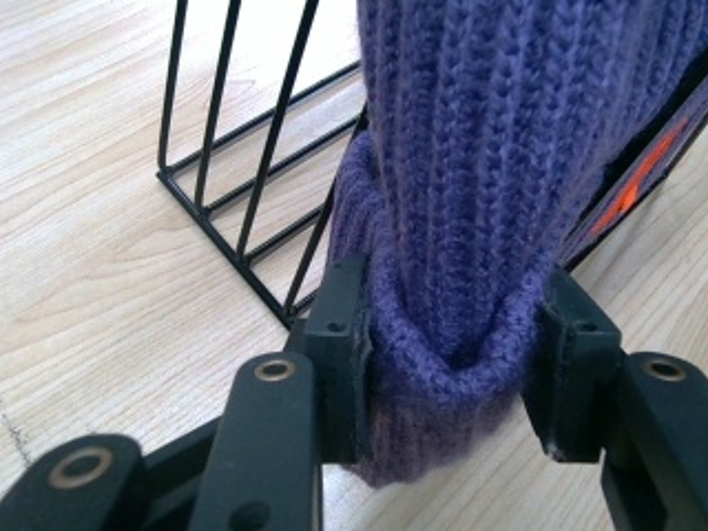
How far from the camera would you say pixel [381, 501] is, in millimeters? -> In camera coordinates, pixel [381, 501] has a depth of 166 millimeters.
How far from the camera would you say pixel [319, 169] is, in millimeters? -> In camera coordinates, pixel [319, 169] has a depth of 232 millimeters.
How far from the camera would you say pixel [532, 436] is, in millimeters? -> In camera coordinates, pixel [532, 436] has a depth of 174 millimeters.
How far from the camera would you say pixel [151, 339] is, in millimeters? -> In camera coordinates, pixel [151, 339] has a depth of 193 millimeters.
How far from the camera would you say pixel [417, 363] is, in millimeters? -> In camera coordinates, pixel [417, 363] has a depth of 79 millimeters.
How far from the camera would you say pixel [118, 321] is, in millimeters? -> In camera coordinates, pixel [118, 321] has a depth of 196 millimeters.
